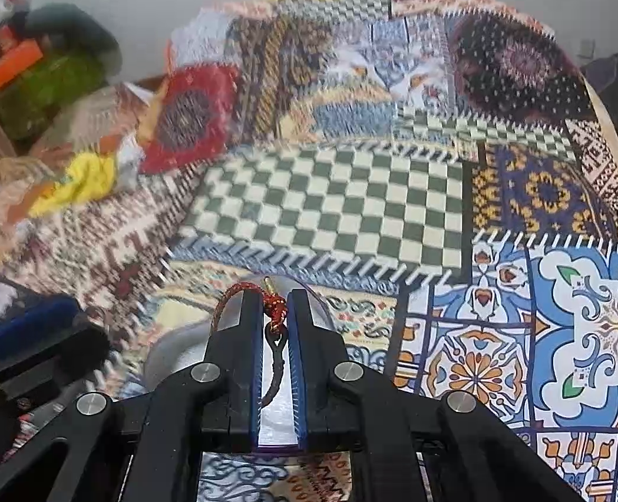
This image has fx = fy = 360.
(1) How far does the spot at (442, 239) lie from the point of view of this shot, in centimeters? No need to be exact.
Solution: ~24 centimetres
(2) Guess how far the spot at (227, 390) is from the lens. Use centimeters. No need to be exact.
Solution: ~8 centimetres
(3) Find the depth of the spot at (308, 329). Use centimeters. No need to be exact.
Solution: ~10 centimetres
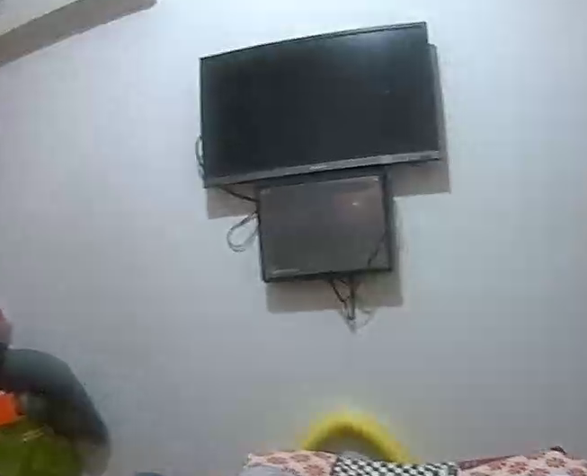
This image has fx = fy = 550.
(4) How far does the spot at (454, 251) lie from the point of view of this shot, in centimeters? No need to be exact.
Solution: ~160 centimetres
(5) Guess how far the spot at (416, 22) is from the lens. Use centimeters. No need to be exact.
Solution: ~159 centimetres
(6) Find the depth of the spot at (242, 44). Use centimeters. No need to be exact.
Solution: ~182 centimetres
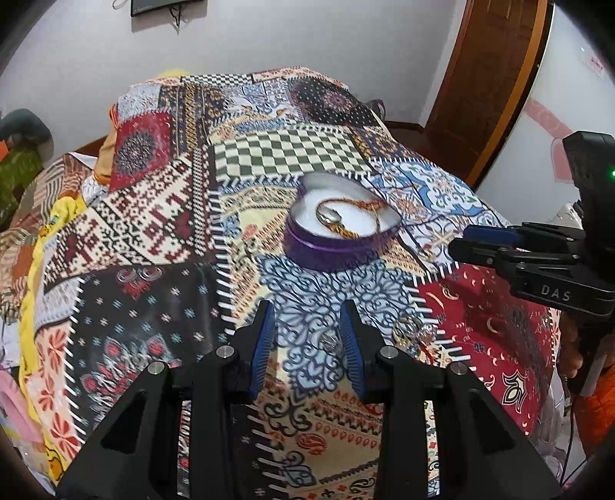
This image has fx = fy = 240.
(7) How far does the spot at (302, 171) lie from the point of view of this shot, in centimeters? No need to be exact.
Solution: ~27 centimetres
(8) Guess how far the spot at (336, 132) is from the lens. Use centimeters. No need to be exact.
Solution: ~34 centimetres
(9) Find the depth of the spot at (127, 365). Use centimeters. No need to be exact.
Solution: ~11 centimetres
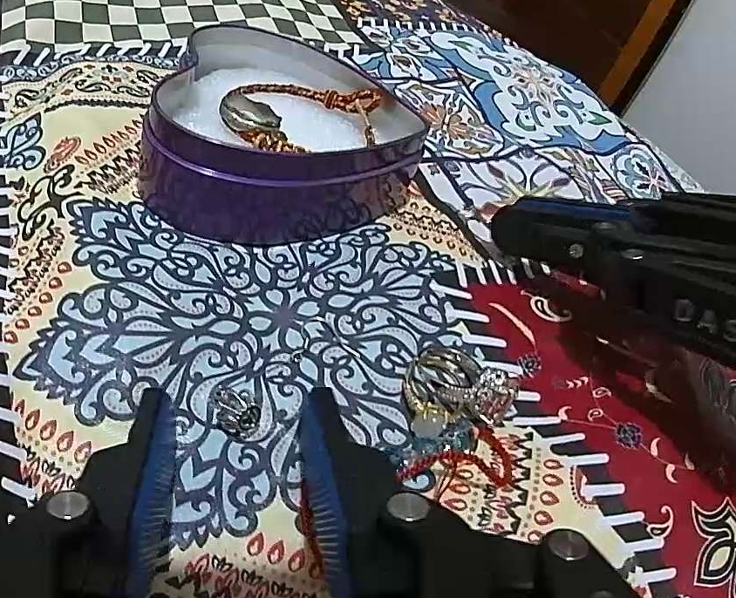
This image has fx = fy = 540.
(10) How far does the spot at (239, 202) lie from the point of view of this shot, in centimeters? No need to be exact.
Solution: ~15 centimetres
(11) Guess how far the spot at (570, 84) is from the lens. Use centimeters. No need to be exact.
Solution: ~35 centimetres
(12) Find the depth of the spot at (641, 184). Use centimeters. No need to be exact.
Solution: ~31 centimetres
